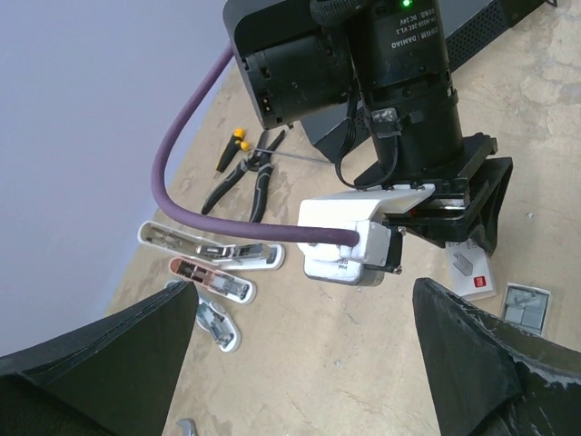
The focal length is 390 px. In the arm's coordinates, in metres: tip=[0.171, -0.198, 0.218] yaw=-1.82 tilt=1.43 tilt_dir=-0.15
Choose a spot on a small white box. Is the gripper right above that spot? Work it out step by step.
Small white box: pixel (473, 283)
Going straight down, the gripper lands at: (472, 376)
Offset right in the image ≈ 0.016 m
Offset up in the image ≈ 0.069 m
Image right, in the arm's axes = (cos(yaw), sin(yaw)) = (cos(-1.82), sin(-1.82)) = (-0.247, -0.969)
Image up, in the arm's axes = (-sin(yaw), cos(yaw)) = (0.969, -0.247)
Move = offset right × image right + offset up × image up = 0.016 × (-0.247, -0.969) + 0.069 × (0.969, -0.247) = (0.063, -0.033) m
Target = tip + move = (0.171, -0.198) + (0.063, -0.033) = (0.234, -0.231) m
Distance to move = √(0.063² + (-0.033)²) = 0.071 m
Lined up (within 0.02 m)? 0.071 ≥ 0.02, so no
